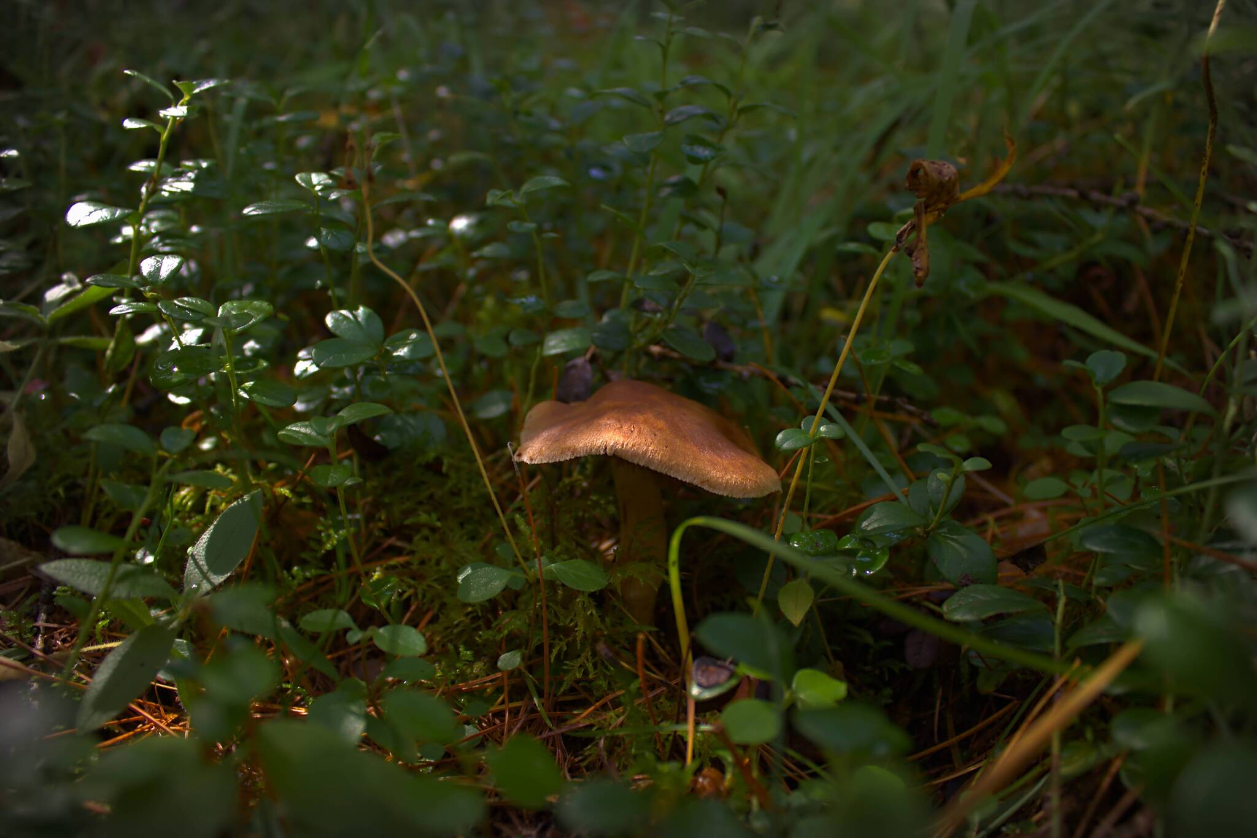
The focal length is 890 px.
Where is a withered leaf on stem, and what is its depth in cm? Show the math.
Position in the image: (939, 201)
Opposite edges: (900, 249), (1006, 131)
Size in pixels = √((1006 - 900)² + (249 - 131)²) = 159 px
Real size ≈ 3.9 cm
Distance from the camera = focal length × real size / size in pixels = 890 × 3.9 / 159 = 21.8 cm
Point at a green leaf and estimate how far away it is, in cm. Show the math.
Position in the image: (98, 573)
Opposite edges: (39, 567), (177, 594)
Size in pixels = √((177 - 39)² + (594 - 567)²) = 141 px
Real size ≈ 3.1 cm
Distance from the camera = focal length × real size / size in pixels = 890 × 3.1 / 141 = 19.6 cm
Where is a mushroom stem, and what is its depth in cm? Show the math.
Position in the image: (640, 535)
Opposite edges: (635, 465), (646, 624)
Size in pixels = √((646 - 635)² + (624 - 465)²) = 159 px
Real size ≈ 4.9 cm
Distance from the camera = focal length × real size / size in pixels = 890 × 4.9 / 159 = 27.4 cm
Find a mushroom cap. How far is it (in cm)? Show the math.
Position in the image: (649, 437)
Opposite edges: (528, 415), (774, 473)
Size in pixels = √((774 - 528)² + (473 - 415)²) = 253 px
Real size ≈ 6.8 cm
Distance from the camera = focal length × real size / size in pixels = 890 × 6.8 / 253 = 23.9 cm
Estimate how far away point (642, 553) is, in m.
0.272
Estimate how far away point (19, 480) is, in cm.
27.4
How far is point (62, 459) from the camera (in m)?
0.287
